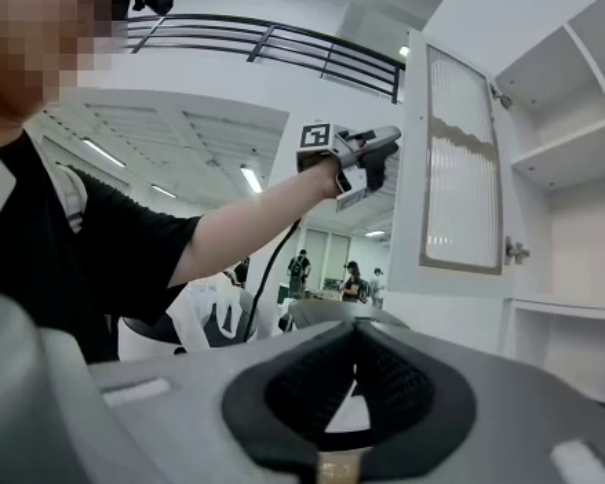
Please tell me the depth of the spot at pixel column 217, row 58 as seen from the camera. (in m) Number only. 1.55
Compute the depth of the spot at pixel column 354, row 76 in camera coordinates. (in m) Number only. 1.88
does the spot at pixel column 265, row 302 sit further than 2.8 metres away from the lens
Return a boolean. False
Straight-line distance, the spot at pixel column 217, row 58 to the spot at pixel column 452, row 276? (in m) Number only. 2.43
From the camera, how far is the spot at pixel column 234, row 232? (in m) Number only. 0.35
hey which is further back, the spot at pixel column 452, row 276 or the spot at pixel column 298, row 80 spot at pixel column 298, row 80
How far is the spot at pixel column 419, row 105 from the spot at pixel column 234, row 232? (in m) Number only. 0.43
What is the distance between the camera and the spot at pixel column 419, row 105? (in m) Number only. 0.32
